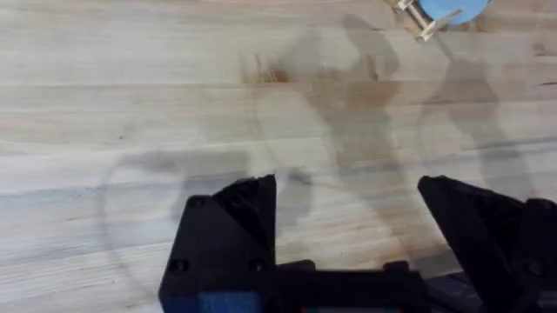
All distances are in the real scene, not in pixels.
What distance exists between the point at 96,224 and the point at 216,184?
16.9 centimetres

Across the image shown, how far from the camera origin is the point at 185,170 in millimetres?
463

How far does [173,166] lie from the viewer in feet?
1.505

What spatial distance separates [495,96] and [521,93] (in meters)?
0.068

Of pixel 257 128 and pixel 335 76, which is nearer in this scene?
pixel 257 128

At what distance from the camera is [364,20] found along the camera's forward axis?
1.795 feet

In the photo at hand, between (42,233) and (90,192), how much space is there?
7.7 centimetres

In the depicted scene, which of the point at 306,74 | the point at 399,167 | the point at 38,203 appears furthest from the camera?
the point at 399,167

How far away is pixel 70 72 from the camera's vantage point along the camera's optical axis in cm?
42.8

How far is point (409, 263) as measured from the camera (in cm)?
55.7

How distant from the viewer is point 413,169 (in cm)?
56.4

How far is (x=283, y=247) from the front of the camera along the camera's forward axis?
49.7 centimetres

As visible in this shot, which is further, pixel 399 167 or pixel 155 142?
pixel 399 167

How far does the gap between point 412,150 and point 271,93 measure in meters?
0.275

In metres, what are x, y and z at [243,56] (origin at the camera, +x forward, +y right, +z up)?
(0.490, -0.051, 0.160)

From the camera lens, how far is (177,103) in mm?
463

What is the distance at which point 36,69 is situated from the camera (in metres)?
0.418

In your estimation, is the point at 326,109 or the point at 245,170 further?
the point at 326,109

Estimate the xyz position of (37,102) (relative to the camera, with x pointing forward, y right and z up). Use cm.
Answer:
(41.7, -31.4, 7.6)

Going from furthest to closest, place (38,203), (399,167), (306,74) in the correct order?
(399,167) > (306,74) > (38,203)

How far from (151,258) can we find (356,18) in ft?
1.650

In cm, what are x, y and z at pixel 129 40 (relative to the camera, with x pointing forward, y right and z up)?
(44.8, -20.8, 16.9)

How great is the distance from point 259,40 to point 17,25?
323 millimetres
